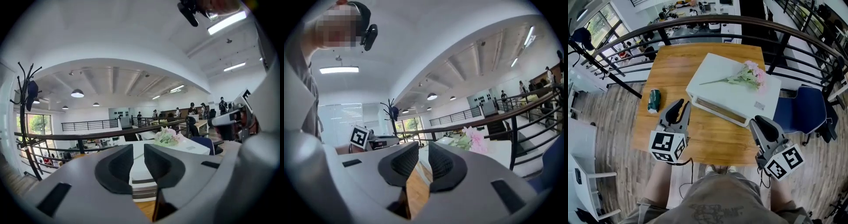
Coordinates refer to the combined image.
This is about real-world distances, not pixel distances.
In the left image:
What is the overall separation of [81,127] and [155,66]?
722.1 cm

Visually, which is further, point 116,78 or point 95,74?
point 116,78

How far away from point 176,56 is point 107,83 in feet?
14.74

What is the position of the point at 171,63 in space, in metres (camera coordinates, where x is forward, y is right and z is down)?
(1.379, 0.846, -1.262)

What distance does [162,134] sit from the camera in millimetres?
349

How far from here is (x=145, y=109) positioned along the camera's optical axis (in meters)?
5.93

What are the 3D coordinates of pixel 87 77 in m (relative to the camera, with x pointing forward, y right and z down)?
(2.960, -2.927, -1.983)

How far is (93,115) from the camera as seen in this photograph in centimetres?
555.8

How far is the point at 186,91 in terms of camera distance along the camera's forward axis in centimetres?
432.5

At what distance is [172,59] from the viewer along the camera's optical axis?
1411 millimetres

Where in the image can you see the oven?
(145, 177)

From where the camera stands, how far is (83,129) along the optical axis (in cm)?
494.9

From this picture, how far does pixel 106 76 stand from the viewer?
3.56 m

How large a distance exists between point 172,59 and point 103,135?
2.35 metres

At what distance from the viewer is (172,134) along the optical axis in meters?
0.33

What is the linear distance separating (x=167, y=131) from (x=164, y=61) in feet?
5.44

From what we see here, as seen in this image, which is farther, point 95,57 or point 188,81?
point 188,81

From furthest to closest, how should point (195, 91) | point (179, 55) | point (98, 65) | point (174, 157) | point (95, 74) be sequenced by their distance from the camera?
1. point (195, 91)
2. point (95, 74)
3. point (179, 55)
4. point (98, 65)
5. point (174, 157)
